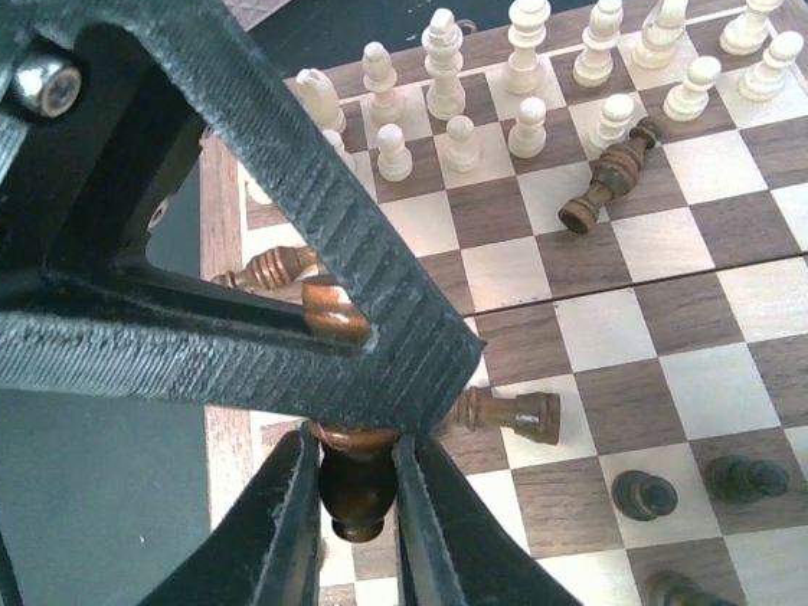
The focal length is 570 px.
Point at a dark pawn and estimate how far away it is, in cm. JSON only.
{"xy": [643, 497], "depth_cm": 16.7}
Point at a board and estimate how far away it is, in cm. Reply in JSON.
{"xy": [716, 206], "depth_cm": 22.1}
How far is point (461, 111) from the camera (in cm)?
26.2
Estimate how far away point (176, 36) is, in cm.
6.1
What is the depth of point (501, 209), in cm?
24.0
